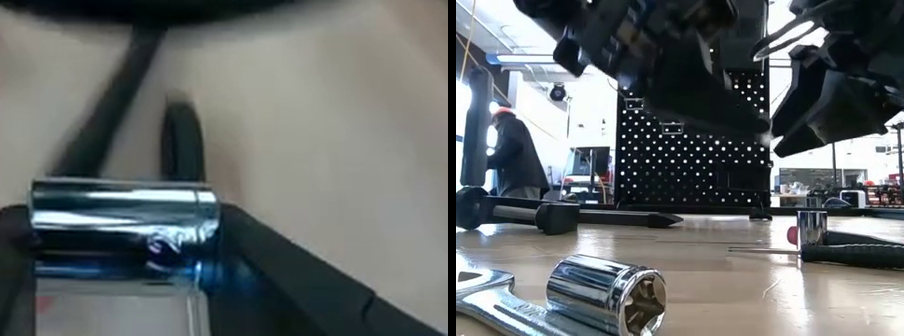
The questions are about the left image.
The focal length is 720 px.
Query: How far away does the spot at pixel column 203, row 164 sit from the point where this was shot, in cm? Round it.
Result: Its depth is about 21 cm.
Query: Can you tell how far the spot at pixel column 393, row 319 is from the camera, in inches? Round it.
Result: Somewhere near 3 in.
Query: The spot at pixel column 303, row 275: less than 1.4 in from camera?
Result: no
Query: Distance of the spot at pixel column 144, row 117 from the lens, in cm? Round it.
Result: Approximately 22 cm.
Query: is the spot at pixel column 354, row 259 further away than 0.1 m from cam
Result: yes
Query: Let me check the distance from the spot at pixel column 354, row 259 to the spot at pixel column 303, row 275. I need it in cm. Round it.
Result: Best guess: 13 cm.
